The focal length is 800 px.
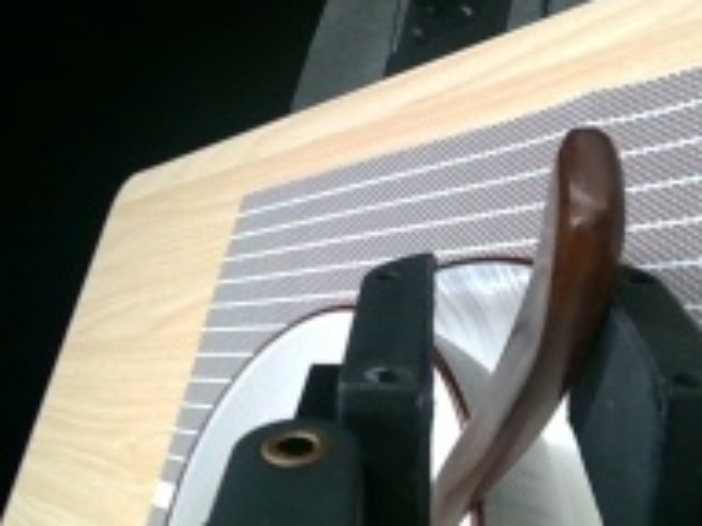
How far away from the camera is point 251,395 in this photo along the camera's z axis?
0.720 feet

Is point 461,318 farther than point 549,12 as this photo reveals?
No

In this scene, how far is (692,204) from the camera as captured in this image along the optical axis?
0.707 ft

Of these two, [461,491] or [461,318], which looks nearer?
[461,491]

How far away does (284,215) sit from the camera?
393 mm

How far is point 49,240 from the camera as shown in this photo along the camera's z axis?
1.143 meters

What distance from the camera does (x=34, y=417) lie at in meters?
1.111

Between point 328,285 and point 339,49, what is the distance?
1278 millimetres

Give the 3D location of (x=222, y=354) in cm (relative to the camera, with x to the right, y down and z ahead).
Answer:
(-6.1, 4.4, 39.1)

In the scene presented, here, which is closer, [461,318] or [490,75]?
[461,318]

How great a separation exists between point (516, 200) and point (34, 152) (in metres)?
1.002

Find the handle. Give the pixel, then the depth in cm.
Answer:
(560,303), 8.3 cm

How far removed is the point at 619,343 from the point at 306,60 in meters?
1.491

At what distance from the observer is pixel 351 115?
1.246ft

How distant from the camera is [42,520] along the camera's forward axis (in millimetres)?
487

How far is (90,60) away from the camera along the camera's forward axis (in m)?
1.192

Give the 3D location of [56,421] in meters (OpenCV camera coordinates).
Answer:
(-0.186, 0.101, 0.529)

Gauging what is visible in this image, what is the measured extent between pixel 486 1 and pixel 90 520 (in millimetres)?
1218
